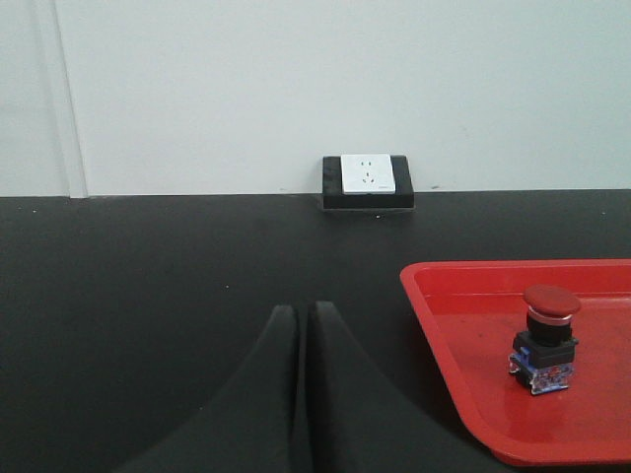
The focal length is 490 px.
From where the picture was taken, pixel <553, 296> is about 36.4 cm away.
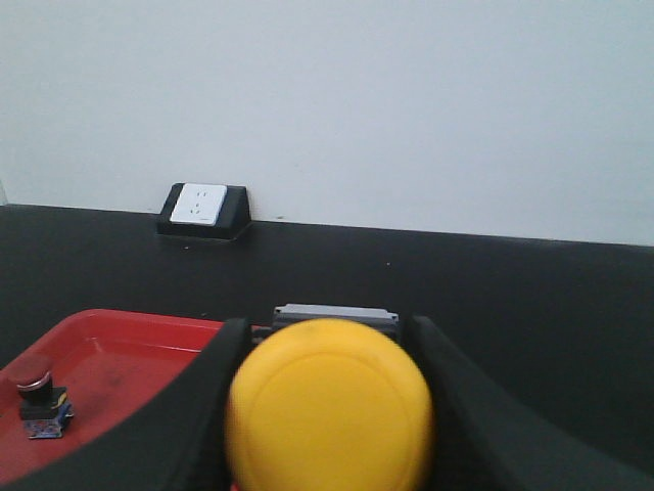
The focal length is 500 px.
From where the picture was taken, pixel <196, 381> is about 8.7 cm away.
